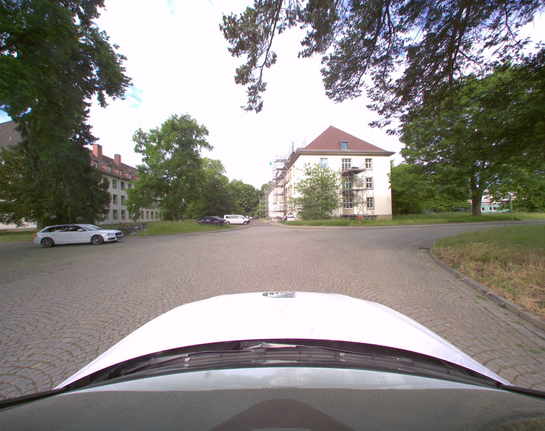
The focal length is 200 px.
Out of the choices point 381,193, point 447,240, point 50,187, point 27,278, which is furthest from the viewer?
point 381,193

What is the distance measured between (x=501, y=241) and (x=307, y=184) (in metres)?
22.2

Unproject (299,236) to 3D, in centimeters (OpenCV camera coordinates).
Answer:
(199, 149, 1456)

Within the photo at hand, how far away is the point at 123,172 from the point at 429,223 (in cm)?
6978

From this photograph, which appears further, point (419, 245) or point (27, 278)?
point (419, 245)

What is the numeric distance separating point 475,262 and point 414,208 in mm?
52277

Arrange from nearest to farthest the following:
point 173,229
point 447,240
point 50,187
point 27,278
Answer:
point 27,278 < point 447,240 < point 173,229 < point 50,187

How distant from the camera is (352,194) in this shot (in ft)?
117

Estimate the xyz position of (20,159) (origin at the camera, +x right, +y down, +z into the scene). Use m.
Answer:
(-27.55, -6.09, 22.89)

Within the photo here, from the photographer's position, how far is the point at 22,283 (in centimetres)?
564

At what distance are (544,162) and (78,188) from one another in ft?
112

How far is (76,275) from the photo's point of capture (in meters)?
6.08

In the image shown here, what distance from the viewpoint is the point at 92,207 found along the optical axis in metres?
25.1

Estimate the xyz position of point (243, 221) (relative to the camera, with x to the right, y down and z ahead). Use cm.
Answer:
(-554, 123, 4022)

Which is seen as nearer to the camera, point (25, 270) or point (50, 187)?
point (25, 270)

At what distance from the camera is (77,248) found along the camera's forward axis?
1278 centimetres

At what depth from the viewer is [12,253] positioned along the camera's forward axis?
11814 millimetres

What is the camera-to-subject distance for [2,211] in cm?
2129

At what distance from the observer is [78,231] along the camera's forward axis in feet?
45.0

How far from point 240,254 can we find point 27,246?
1801 centimetres

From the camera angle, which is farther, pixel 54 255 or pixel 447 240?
pixel 54 255

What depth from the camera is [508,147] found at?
4.47 metres

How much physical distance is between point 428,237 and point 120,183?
200 feet
